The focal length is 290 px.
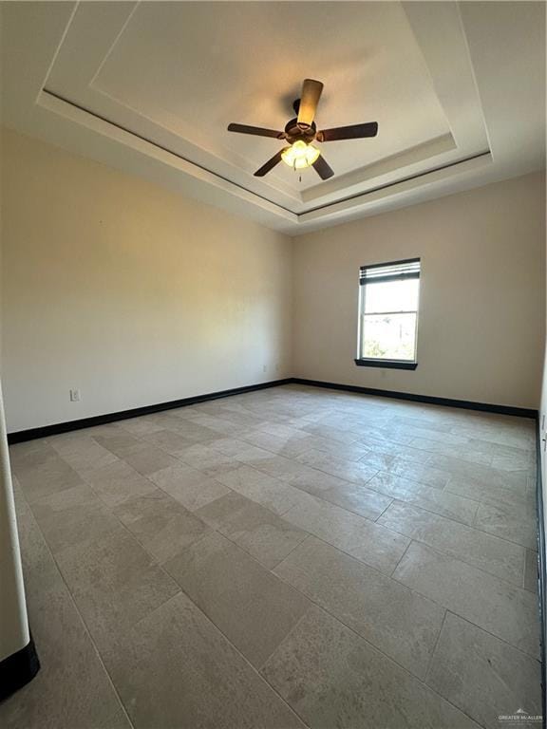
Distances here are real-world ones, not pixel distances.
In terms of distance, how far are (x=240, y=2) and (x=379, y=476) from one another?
3256 mm

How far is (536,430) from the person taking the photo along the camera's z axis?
3244 millimetres

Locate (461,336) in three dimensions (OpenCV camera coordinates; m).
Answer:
(2.60, -0.39, 4.07)

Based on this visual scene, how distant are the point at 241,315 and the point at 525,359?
13.1ft

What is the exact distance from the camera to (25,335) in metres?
2.91

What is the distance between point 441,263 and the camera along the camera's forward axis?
13.6ft

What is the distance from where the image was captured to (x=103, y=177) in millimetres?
3314

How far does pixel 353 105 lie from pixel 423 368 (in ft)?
11.0

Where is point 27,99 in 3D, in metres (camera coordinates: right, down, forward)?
(-1.99, -2.15, 2.38)

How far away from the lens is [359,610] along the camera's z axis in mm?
1187

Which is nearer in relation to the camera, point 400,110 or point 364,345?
point 400,110

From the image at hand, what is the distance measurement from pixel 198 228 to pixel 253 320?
169 centimetres

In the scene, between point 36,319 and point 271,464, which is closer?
point 271,464

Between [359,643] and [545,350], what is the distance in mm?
3359

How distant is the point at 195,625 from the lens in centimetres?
113

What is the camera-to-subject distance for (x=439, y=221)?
4.14m

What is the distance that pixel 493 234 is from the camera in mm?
3744

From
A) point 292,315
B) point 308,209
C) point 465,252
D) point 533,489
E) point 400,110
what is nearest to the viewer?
point 533,489

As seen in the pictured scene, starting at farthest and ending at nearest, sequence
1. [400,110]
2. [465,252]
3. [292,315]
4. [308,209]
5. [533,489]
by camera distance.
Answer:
[292,315] → [308,209] → [465,252] → [400,110] → [533,489]

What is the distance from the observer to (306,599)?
4.06 ft

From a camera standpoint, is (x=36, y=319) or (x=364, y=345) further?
(x=364, y=345)

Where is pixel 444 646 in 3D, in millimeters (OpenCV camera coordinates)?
(611, 1007, 1047)

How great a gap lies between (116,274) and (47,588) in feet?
10.3
